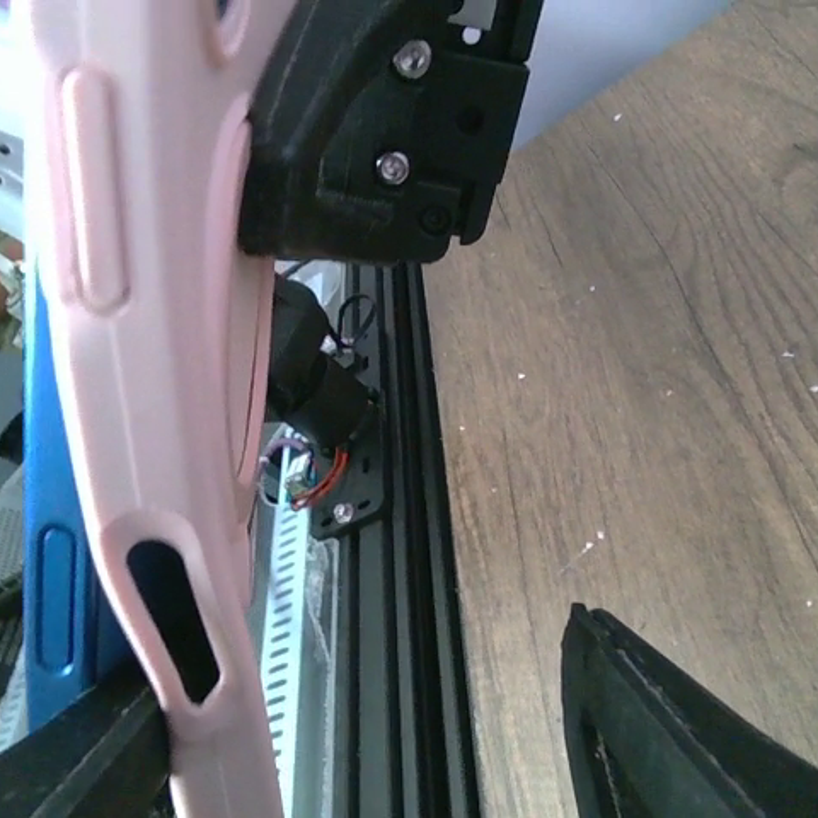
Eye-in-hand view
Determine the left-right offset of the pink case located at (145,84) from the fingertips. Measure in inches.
Should be 0.9 inches to the left.
